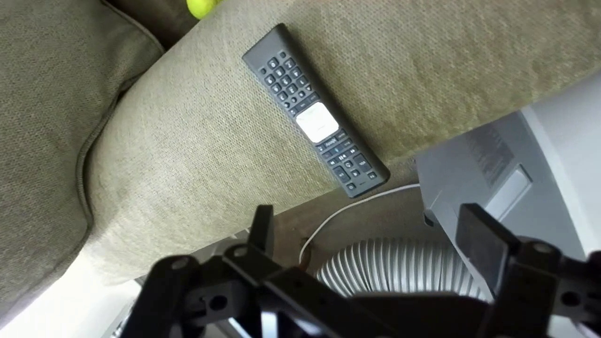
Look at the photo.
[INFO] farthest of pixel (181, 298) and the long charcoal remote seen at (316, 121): the long charcoal remote seen at (316, 121)
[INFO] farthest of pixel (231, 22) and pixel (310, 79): pixel (231, 22)
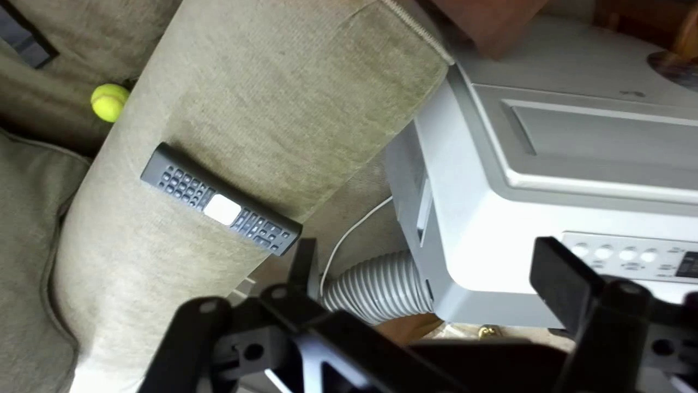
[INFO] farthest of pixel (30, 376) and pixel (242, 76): pixel (30, 376)
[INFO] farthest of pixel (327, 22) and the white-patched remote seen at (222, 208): the white-patched remote seen at (222, 208)
